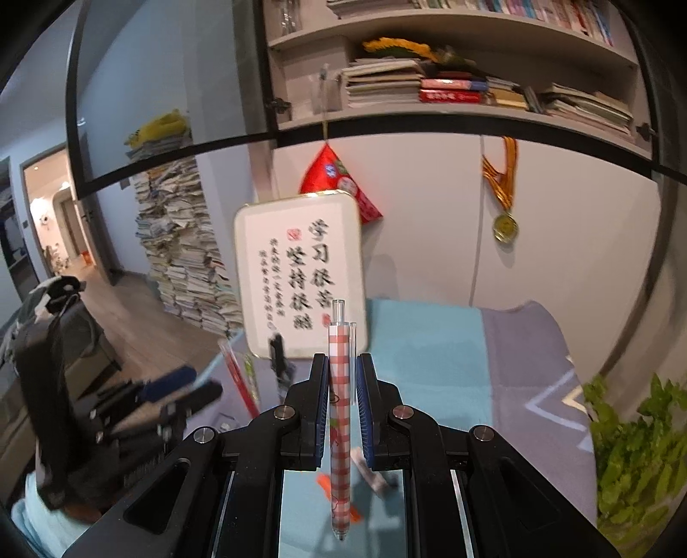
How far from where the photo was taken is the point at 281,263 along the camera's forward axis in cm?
38.1

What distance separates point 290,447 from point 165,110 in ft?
4.502

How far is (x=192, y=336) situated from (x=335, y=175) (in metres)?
1.251

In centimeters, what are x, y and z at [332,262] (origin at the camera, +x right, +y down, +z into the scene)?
(-1.3, -4.4, 37.3)

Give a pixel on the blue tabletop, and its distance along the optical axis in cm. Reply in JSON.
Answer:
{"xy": [429, 356], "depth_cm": 37.0}

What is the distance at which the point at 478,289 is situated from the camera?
1.982ft

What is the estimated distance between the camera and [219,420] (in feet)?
1.004

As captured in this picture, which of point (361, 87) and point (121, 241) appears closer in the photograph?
point (361, 87)

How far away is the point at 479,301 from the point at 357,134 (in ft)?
1.686

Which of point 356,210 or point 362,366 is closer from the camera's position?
point 362,366

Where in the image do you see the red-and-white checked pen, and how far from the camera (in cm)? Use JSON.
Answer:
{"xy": [341, 412], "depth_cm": 11.5}

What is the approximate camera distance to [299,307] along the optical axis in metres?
0.387

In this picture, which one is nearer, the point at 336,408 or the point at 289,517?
the point at 336,408

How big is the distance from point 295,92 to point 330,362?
0.767 meters

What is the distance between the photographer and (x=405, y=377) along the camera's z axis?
34.4 cm

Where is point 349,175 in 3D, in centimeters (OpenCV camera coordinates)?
(1.8, -25.5, 53.5)

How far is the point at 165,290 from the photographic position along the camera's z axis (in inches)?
54.68

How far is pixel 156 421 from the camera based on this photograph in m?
0.123

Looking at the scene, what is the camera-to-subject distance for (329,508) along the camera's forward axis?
8.02 inches
